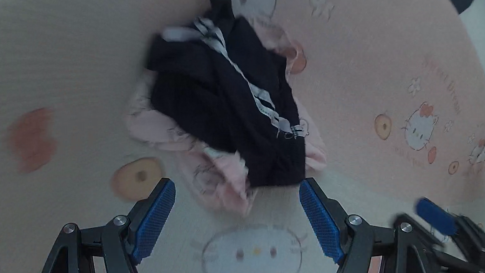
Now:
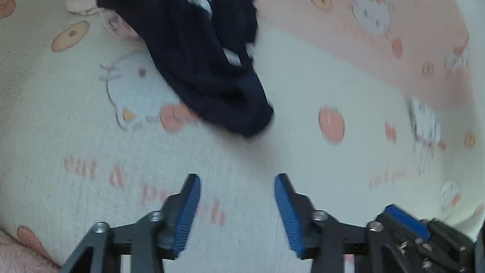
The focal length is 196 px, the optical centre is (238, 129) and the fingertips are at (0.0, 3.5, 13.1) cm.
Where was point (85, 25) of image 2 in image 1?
[158, 167]
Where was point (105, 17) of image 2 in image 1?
[183, 157]
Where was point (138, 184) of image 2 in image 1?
out of view
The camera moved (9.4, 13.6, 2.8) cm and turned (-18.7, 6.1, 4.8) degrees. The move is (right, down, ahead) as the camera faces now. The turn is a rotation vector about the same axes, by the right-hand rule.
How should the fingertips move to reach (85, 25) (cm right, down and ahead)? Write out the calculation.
Same point in image 1: (158, 167)
Lens distortion: too large to triangulate
Depth ~ 17.2 cm
Right of the camera ~ -20.4 cm
Down from the camera ~ -13.9 cm
From the fingertips = (right, down, depth) - fingertips = (-20.4, -13.9, 17.2) - (0.0, 3.5, 13.1) = (-20.4, -17.4, 4.1) cm
Between the fingers? no
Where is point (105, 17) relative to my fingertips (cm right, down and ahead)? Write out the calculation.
Same point in image 1: (183, 157)
Lens distortion: too large to triangulate
Depth ~ 17.3 cm
Right of the camera ~ -16.6 cm
Down from the camera ~ -14.0 cm
From the fingertips = (right, down, depth) - fingertips = (-16.6, -14.0, 17.3) - (0.0, 3.5, 13.1) = (-16.6, -17.5, 4.2) cm
Between the fingers? no
